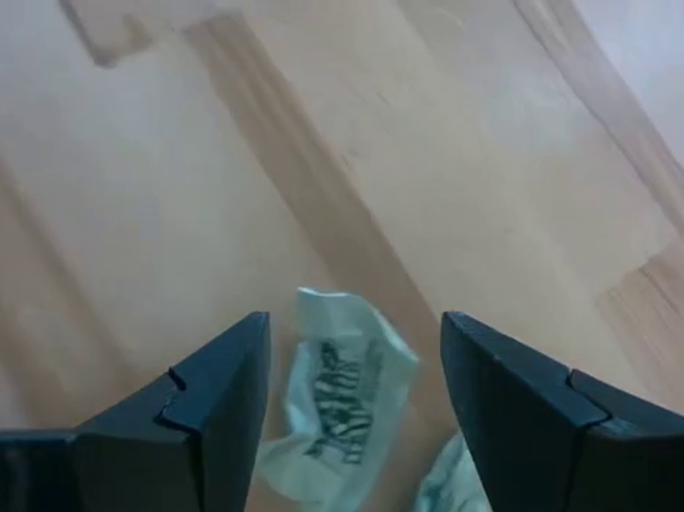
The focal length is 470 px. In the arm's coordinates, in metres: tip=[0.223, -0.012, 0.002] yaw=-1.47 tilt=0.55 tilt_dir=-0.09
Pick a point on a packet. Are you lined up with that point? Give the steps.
Packet: at (332, 390)
Going straight down, the gripper lands at: (360, 338)
Offset right in the picture ≈ -0.006 m
Offset up in the picture ≈ -0.012 m
Picture right, in the arm's axes = (cos(yaw), sin(yaw)) = (cos(-1.47), sin(-1.47)) = (0.101, -0.995)
Picture up, in the arm's axes = (-sin(yaw), cos(yaw)) = (0.995, 0.101)
Move = offset right × picture right + offset up × picture up = -0.006 × (0.101, -0.995) + (-0.012) × (0.995, 0.101) = (-0.013, 0.005) m
New position = tip + move = (0.223, -0.012) + (-0.013, 0.005) = (0.210, -0.007) m
Length of the move = √((-0.013)² + 0.005²) = 0.014 m
Lined up (within 0.02 m)? 0.014 < 0.02, so yes
